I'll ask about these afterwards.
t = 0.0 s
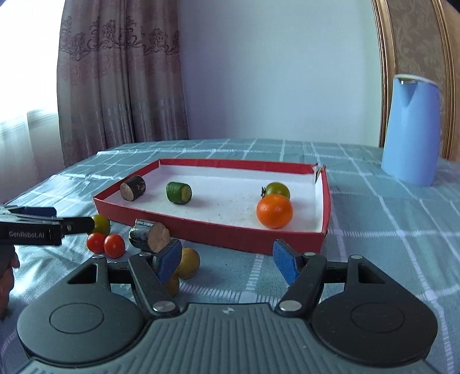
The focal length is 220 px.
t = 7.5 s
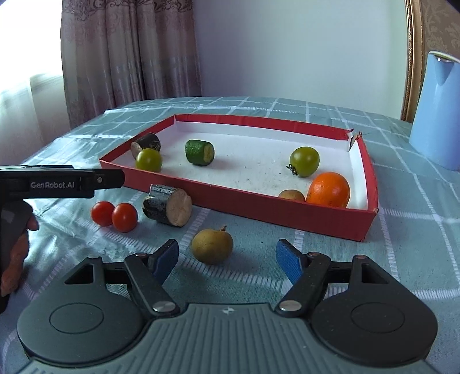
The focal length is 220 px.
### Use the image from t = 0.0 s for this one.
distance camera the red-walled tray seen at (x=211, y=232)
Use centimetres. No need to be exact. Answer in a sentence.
Along the camera's viewing axis, the red-walled tray seen at (x=211, y=232) is 21 cm out.

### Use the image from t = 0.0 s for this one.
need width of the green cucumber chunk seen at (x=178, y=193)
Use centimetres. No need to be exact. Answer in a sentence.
A gripper closing on the green cucumber chunk seen at (x=178, y=193) needs an opening of about 4 cm.

